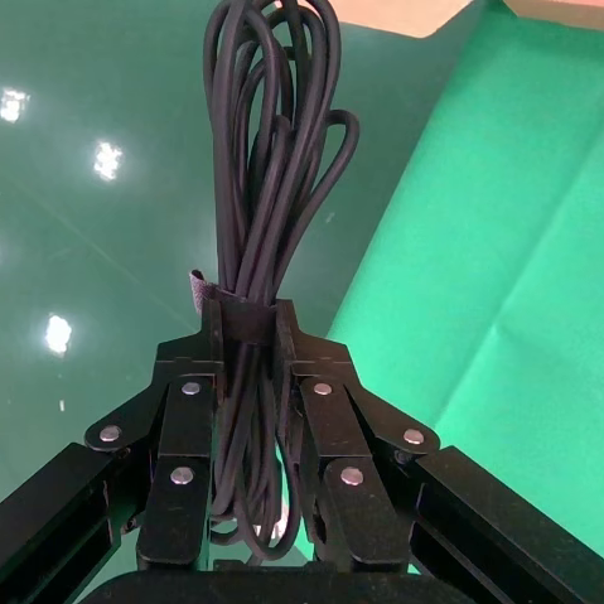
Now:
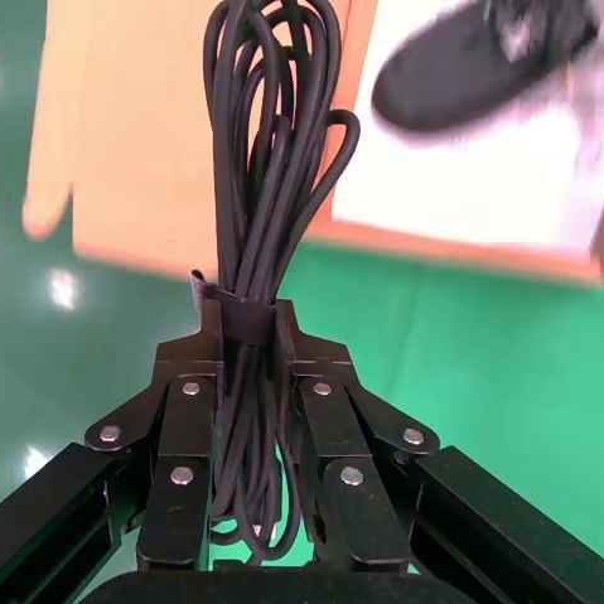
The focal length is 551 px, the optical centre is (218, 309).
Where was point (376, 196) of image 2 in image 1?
out of view
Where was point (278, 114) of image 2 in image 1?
moved
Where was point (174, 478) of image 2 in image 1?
on the gripper
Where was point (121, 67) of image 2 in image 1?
out of view
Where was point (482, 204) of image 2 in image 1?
out of view
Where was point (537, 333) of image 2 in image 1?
out of view
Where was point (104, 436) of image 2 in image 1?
on the gripper
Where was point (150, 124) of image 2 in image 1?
out of view
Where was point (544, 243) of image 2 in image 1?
out of view
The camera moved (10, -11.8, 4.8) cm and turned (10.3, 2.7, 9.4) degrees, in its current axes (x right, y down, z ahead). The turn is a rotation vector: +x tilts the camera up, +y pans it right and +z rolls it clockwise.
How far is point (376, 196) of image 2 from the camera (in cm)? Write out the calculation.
Match in image 1: out of view, so can't triangulate
Estimated depth: about 33.1 cm
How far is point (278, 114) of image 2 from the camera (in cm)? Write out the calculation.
Match in image 1: it moved, so can't triangulate
Estimated depth: about 15.2 cm
